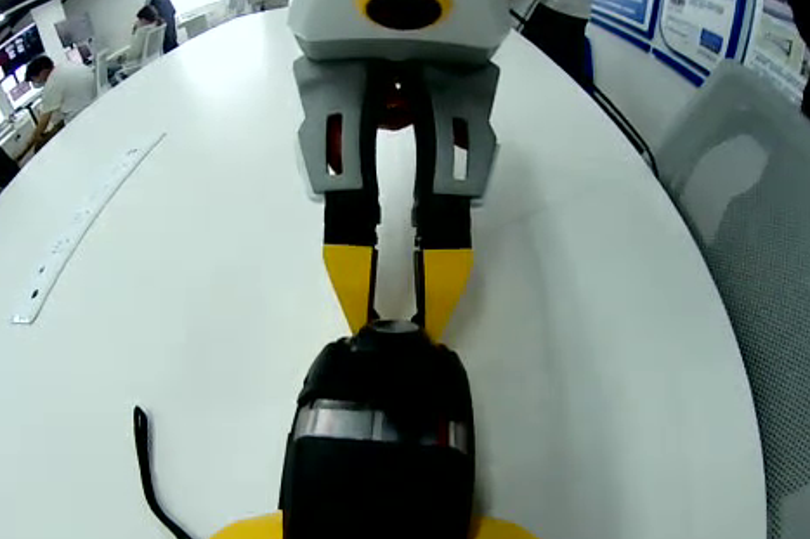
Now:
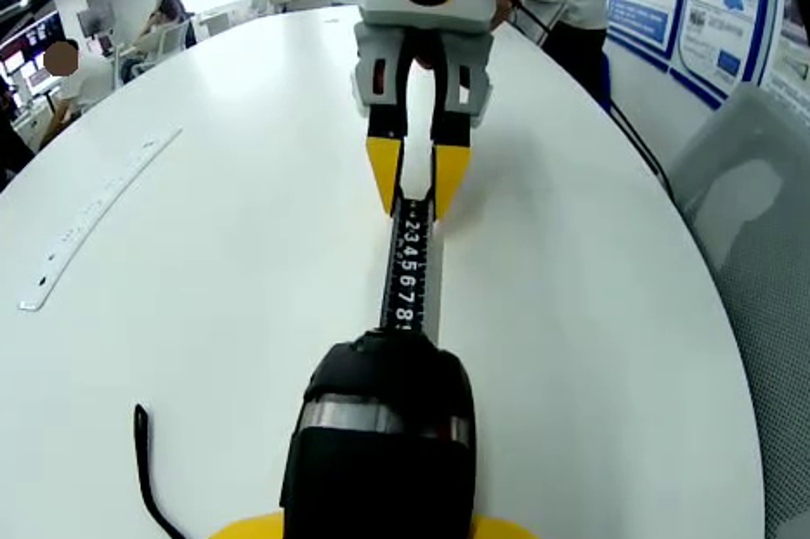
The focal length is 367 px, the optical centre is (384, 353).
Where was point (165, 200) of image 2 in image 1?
[151, 206]
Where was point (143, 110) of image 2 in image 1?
[125, 116]
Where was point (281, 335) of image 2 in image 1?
[271, 334]
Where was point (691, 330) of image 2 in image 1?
[683, 308]
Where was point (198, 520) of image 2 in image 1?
[200, 518]
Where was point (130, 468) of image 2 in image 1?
[132, 468]
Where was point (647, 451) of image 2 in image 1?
[643, 432]
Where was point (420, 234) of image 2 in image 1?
moved
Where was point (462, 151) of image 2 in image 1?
moved
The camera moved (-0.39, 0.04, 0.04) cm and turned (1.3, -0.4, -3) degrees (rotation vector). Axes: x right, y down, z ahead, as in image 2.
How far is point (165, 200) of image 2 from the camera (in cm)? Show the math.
Same point in image 1: (151, 206)
Lens distortion: too large to triangulate
Depth by eye ≈ 27.9 cm
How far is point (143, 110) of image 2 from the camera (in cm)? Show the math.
Same point in image 1: (125, 116)
Lens distortion: too large to triangulate
Depth by eye ≈ 47.7 cm
